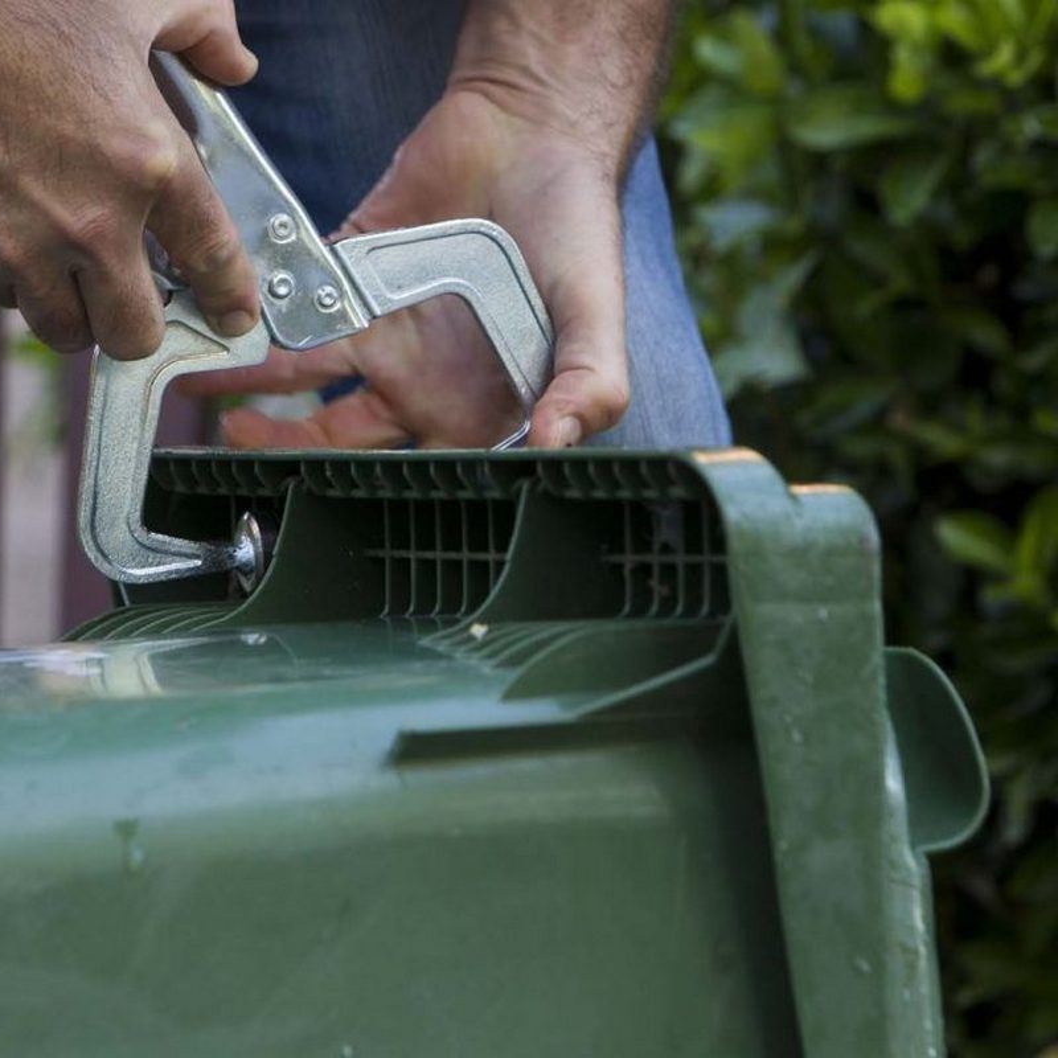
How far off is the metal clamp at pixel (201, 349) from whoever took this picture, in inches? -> 38.0 in
